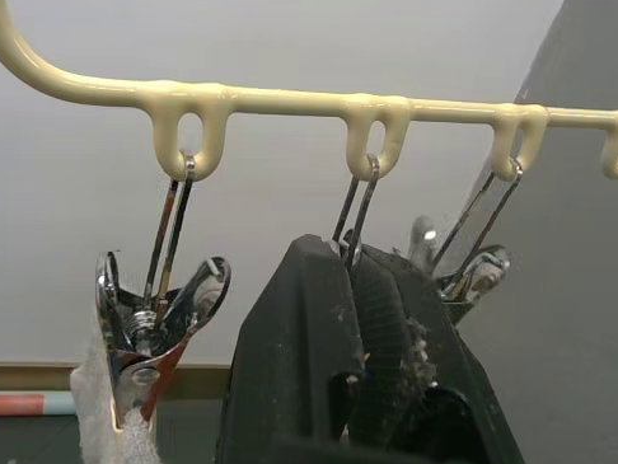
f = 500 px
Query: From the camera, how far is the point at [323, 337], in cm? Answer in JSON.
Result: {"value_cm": 6.7}
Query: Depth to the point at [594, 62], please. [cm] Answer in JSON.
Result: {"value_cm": 71.3}
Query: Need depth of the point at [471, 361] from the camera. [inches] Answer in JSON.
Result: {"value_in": 2.8}
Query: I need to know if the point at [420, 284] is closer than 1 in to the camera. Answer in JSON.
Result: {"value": false}
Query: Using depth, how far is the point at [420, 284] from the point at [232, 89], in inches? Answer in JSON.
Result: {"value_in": 2.8}
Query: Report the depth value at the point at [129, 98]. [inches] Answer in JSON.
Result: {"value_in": 4.7}
